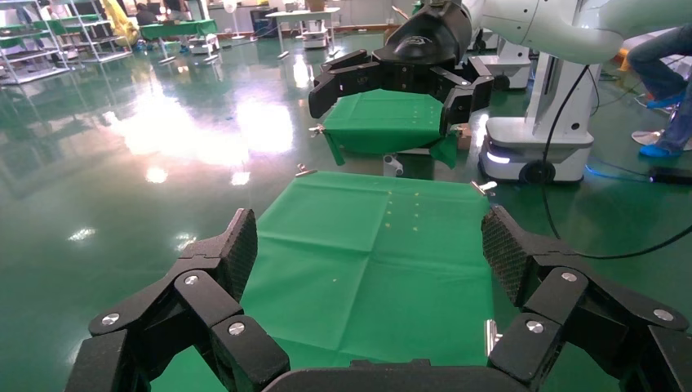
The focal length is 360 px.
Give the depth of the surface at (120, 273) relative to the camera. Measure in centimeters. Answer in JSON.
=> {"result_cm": 175}
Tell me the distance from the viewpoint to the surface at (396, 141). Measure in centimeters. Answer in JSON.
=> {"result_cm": 152}
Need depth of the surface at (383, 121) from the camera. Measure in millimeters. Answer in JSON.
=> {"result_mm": 1557}
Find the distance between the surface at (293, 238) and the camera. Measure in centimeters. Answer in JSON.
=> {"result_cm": 88}
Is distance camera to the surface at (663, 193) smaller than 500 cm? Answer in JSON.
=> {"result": true}
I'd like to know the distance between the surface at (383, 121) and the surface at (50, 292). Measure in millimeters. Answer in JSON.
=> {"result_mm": 1734}
